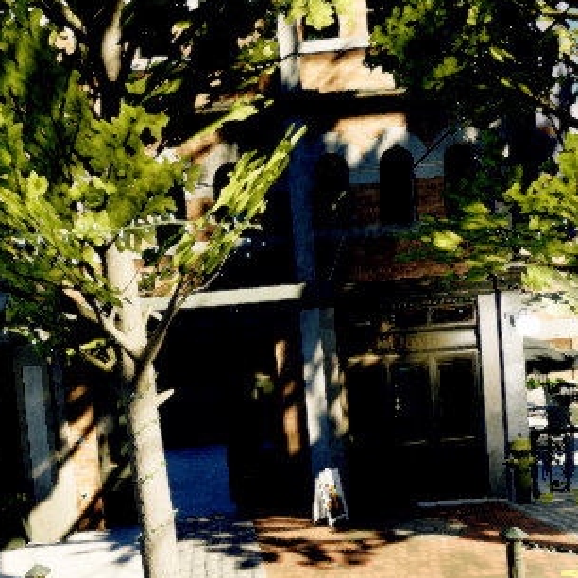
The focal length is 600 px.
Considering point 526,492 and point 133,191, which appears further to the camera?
point 526,492

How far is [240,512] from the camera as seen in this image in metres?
9.11

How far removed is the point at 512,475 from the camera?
9.46m

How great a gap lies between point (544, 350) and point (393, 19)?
305 inches

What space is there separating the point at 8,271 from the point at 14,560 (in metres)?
5.13

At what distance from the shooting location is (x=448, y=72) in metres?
7.42

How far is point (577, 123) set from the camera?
7453 mm

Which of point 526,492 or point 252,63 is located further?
point 526,492

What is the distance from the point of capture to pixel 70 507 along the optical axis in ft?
28.0

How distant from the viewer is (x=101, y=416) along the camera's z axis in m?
9.10

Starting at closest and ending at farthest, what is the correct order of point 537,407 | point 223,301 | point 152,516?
point 152,516
point 223,301
point 537,407

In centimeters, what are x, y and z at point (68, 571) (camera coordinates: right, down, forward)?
(-274, 352, 675)

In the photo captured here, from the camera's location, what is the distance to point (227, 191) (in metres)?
3.97

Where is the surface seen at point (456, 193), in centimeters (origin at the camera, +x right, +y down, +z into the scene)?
(163, -88, 680)

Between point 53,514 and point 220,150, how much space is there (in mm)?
6089

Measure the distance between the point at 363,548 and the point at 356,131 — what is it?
6.17 meters

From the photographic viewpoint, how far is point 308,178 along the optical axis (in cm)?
984

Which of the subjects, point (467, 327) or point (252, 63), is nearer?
point (252, 63)

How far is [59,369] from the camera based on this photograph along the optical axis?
8811mm

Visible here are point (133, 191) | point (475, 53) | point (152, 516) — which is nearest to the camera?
point (133, 191)

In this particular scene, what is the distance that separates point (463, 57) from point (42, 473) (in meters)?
7.60

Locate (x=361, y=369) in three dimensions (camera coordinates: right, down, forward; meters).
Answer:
(1.09, 1.34, 9.77)

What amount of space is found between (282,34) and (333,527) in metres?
7.29
